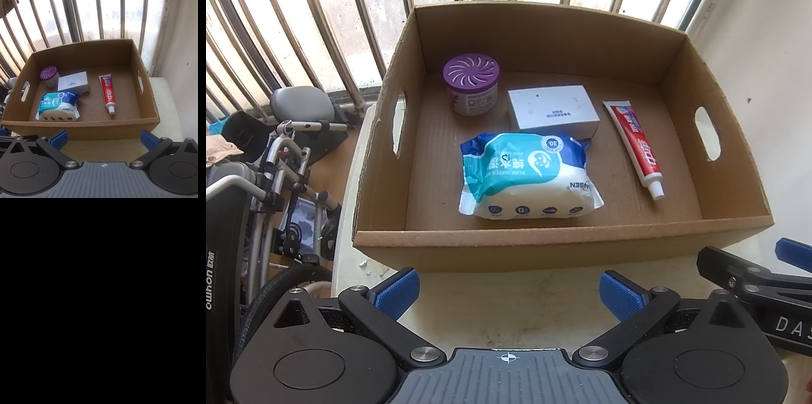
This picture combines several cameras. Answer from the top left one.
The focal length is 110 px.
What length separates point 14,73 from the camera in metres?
0.811

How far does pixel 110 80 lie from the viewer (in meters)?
0.357

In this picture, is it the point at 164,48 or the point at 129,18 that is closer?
the point at 129,18

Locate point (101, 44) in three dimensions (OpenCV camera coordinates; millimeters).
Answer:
(5, -174, 340)

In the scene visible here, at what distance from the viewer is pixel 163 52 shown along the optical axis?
0.629 m

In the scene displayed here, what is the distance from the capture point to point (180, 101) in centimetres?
55.2

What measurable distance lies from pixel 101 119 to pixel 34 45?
670 millimetres

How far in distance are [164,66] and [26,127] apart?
2.690 feet

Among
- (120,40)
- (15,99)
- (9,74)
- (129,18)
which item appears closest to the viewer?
(15,99)

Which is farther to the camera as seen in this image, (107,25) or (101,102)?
(107,25)

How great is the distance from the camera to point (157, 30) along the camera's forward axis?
51.5 cm

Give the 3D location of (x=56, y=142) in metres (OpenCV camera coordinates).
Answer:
(-0.040, 0.040, 0.095)

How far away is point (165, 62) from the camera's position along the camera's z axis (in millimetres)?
644

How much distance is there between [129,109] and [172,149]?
247 mm

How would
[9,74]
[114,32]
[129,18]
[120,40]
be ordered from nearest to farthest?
[120,40], [129,18], [114,32], [9,74]

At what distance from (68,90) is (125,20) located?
19.16 inches

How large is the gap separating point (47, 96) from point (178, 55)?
668 millimetres

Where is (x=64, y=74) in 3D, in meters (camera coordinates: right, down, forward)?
(-0.134, -0.094, 0.416)

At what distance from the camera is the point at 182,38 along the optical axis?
415 mm

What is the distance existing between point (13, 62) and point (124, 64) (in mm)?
903

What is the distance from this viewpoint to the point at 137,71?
1.024 feet

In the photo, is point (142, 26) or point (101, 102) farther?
point (142, 26)

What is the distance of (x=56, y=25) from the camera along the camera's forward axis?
51.0cm
